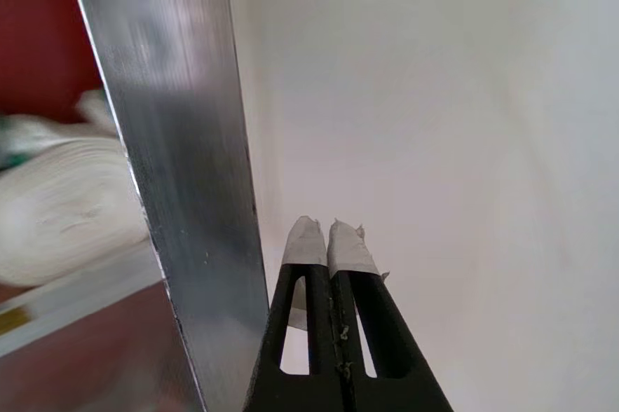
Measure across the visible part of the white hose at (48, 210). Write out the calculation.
Physical span ≈ 18.3 cm
Edges: (27, 162), (75, 270)
Apparent span = √((75 - 27)² + (270 - 162)²) = 118 px
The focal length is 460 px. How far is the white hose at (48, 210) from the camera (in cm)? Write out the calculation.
Depth = focal length × physical span / apparent span = 460 × 18.3 / 118 = 71.3 cm
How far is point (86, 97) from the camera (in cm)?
71.0
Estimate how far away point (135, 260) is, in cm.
76.0
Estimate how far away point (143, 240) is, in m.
0.76
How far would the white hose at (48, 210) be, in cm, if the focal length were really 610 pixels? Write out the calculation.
Depth = focal length × physical span / apparent span = 610 × 18.3 / 118 = 94.6 cm
